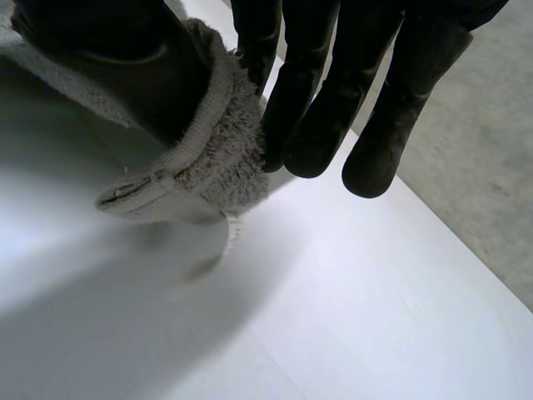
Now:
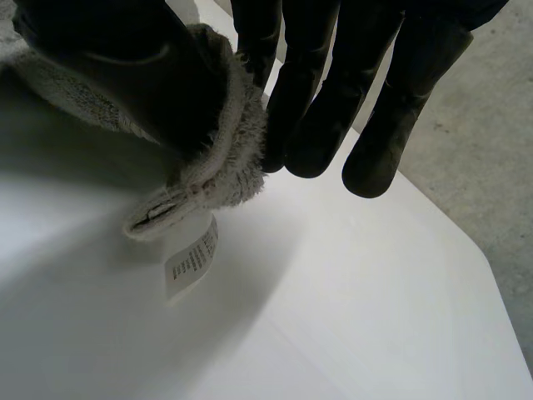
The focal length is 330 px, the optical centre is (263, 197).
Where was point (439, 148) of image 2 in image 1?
[496, 211]
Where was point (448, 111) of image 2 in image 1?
[509, 173]
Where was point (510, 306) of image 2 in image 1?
out of view
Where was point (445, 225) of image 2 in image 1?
[502, 295]
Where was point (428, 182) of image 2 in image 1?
[482, 244]
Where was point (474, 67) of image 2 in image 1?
out of view
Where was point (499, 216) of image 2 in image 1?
out of view
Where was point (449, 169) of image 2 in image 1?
[507, 233]
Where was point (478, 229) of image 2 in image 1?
out of view
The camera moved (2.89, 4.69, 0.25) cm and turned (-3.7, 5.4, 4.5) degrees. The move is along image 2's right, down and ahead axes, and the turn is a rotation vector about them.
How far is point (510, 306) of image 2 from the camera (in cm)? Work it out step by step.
In image 1: out of view, so can't triangulate
Depth ≈ 64.6 cm
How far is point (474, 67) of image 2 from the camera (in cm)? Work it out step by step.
In image 1: out of view, so can't triangulate
Depth ≈ 54.5 cm
